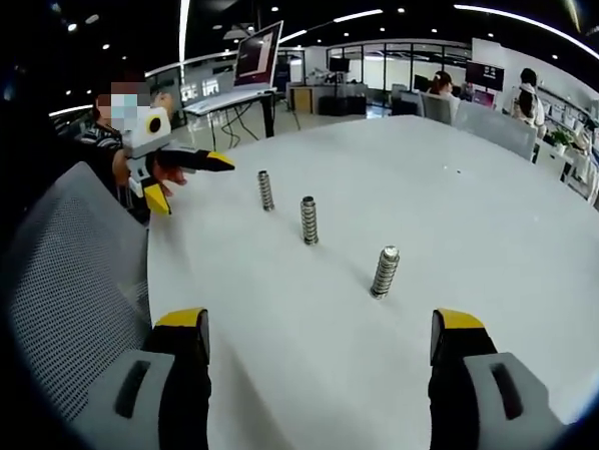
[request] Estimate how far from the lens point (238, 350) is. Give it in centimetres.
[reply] 15.2 centimetres.
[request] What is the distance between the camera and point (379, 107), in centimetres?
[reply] 412.1 centimetres.
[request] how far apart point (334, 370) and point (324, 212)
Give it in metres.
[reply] 0.204 metres.
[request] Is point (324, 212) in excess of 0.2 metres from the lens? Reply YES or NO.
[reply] YES.
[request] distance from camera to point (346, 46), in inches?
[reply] 159.6 inches.
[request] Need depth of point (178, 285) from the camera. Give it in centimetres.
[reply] 21.3 centimetres.
